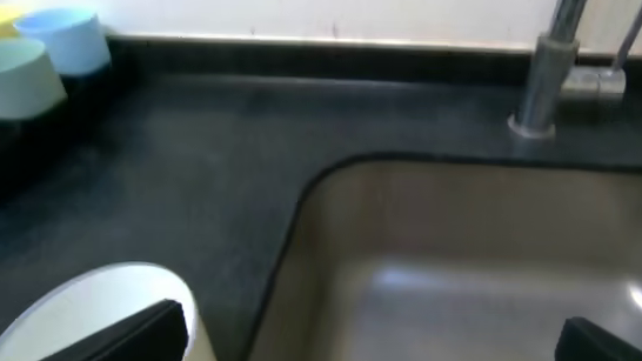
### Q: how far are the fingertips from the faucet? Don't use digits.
Three hundred thirty-two millimetres

